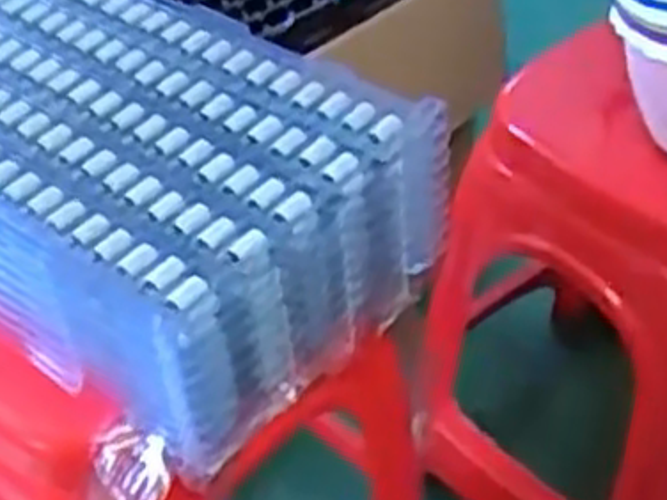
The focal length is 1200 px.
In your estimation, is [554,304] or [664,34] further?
[554,304]

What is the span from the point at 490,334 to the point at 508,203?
45.2 cm

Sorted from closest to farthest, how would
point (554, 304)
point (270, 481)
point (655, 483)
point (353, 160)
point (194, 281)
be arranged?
point (194, 281), point (353, 160), point (655, 483), point (270, 481), point (554, 304)

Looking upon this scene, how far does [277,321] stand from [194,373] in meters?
0.081

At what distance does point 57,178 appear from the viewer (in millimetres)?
710

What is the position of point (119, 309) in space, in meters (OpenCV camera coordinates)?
(-0.117, 0.032, 0.648)

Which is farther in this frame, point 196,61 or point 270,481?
point 270,481

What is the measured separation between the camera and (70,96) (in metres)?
0.768

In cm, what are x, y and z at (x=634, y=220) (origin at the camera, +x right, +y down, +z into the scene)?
(22.2, -2.2, 91.5)

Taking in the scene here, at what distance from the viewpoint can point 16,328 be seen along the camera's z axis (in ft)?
2.460

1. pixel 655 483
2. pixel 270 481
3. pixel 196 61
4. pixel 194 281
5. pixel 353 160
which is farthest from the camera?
pixel 270 481

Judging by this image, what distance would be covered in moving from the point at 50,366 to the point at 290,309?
0.158 metres

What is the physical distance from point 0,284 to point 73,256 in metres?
0.086

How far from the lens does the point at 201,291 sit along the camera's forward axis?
0.643 metres

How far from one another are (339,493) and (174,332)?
0.738 metres

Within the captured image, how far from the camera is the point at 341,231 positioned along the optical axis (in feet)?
2.331

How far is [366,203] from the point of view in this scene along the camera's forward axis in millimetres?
720

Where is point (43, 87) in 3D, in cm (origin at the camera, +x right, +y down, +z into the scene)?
(-19.2, -10.7, 77.8)

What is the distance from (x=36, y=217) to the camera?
69.1 centimetres

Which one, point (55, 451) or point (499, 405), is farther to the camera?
point (499, 405)

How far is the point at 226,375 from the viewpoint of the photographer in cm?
68.1

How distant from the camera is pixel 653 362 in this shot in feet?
3.153

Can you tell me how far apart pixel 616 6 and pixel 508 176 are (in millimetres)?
174
